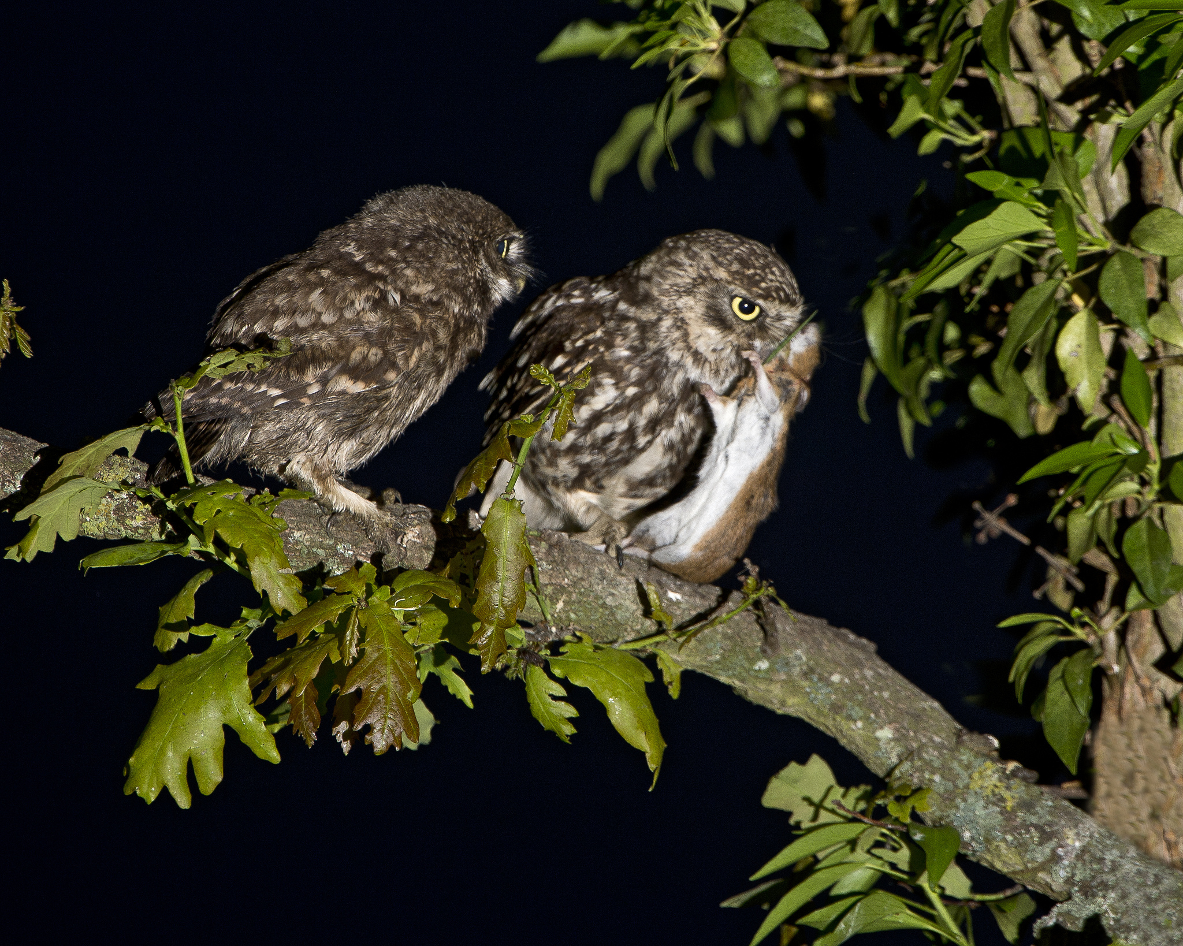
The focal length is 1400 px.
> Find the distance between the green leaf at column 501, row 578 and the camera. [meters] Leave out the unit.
0.603
